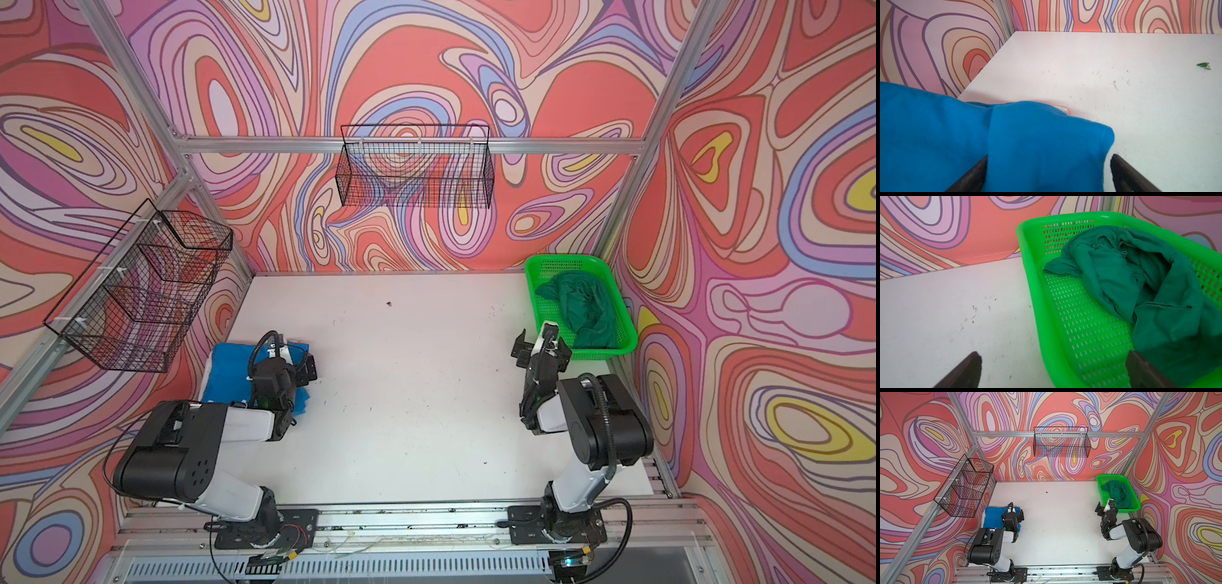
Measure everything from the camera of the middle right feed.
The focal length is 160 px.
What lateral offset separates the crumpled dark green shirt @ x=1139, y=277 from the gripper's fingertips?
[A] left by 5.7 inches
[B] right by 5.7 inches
[B] right by 5.7 inches
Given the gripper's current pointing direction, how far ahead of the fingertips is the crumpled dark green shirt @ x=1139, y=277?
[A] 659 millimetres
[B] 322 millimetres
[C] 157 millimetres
[C] 157 millimetres
